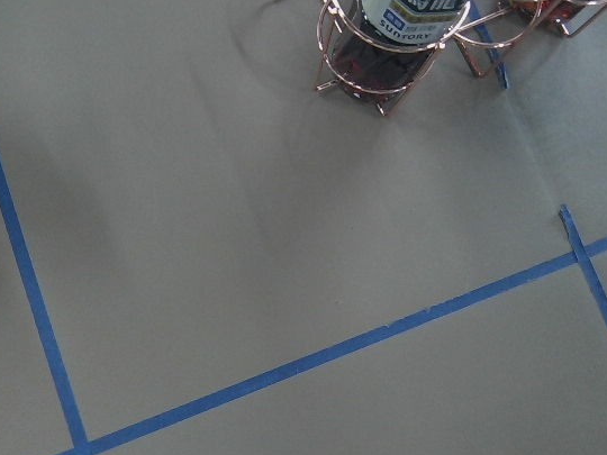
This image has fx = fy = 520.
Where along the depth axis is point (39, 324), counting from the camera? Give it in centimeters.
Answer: 36.9
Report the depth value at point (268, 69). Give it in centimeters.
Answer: 41.8
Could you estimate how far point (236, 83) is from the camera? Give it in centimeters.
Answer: 41.4
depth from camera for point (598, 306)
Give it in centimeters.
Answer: 41.1
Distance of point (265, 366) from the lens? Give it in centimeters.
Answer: 37.9
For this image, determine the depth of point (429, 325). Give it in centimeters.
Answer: 39.6
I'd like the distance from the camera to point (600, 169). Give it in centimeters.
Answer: 43.0
